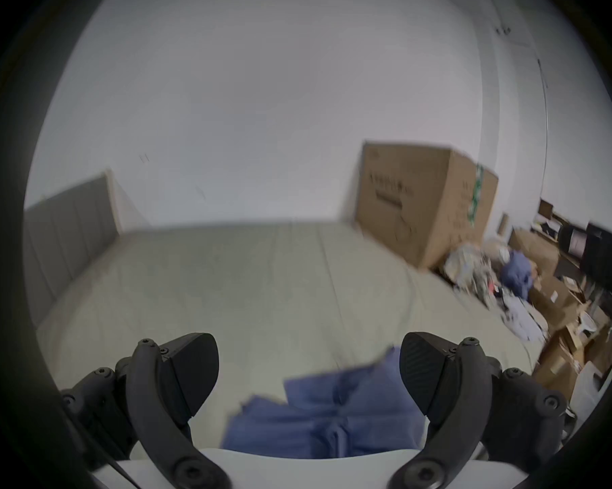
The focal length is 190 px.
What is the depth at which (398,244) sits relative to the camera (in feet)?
2.704

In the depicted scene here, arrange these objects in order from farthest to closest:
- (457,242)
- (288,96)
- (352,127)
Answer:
(352,127), (288,96), (457,242)

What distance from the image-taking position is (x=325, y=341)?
0.402 metres

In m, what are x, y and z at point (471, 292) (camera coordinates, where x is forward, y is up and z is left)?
(0.553, -0.191, -0.650)

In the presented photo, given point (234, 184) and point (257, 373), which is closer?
point (257, 373)

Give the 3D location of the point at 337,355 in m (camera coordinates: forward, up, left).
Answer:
(0.368, -0.241, -0.067)

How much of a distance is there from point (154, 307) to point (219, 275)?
0.785ft

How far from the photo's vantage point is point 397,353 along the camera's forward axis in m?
0.356

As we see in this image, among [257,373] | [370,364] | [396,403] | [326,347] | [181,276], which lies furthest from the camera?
[181,276]

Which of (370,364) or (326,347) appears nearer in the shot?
(370,364)

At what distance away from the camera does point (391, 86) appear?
859mm

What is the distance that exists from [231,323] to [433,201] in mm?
777

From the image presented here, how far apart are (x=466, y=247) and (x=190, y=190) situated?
55.05 inches

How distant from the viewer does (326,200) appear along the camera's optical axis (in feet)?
3.684

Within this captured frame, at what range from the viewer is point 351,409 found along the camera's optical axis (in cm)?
24.8

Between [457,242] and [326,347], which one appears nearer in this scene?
[326,347]

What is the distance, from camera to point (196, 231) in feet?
2.991

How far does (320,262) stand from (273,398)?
0.517 meters

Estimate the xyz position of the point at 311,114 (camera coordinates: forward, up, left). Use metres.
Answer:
(0.874, 0.696, -0.026)

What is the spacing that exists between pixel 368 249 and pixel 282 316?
55.5cm

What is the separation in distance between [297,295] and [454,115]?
5.887ft

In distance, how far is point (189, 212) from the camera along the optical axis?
929 mm

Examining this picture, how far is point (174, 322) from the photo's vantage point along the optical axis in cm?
38.7
